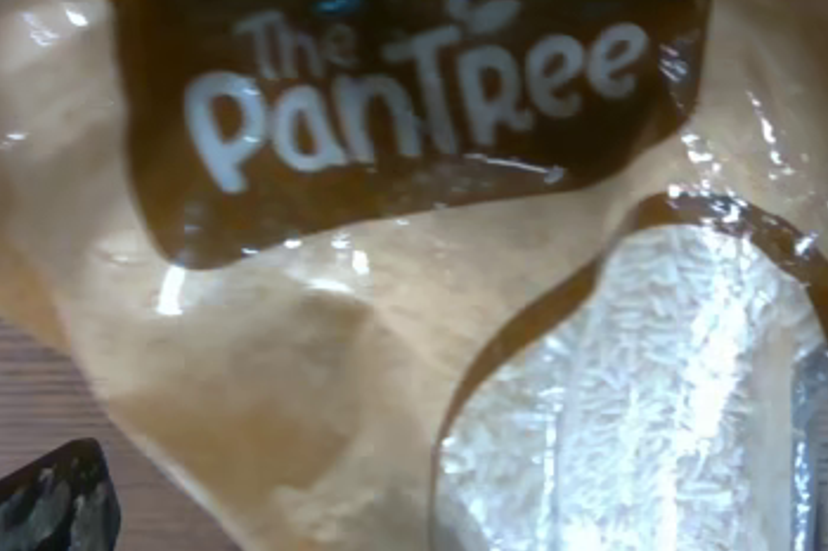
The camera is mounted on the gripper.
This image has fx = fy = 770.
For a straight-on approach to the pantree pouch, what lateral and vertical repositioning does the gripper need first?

left by 18mm, up by 47mm

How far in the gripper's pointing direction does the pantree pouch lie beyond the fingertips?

around 12mm

